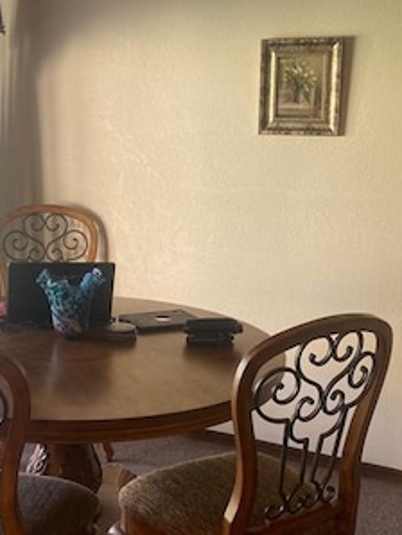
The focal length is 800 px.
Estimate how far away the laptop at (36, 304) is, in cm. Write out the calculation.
Opposite edges: (5, 294), (113, 295)
Actual size ≈ 31.5 cm
Size in the image = √((113 - 5)² + (295 - 294)²) = 108 px
Distance = focal length · actual size / size in the image = 800 · 31.5 / 108 = 233.3 cm
